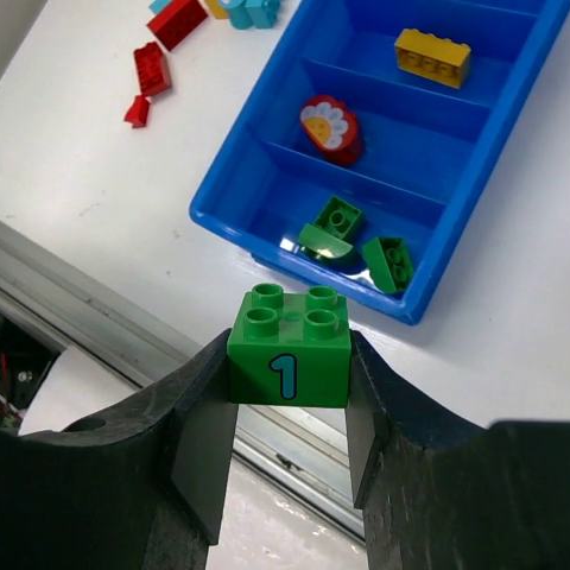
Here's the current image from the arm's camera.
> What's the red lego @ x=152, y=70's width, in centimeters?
About 3.6 centimeters.
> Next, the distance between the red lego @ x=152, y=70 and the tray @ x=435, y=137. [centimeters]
approx 32.5 centimeters
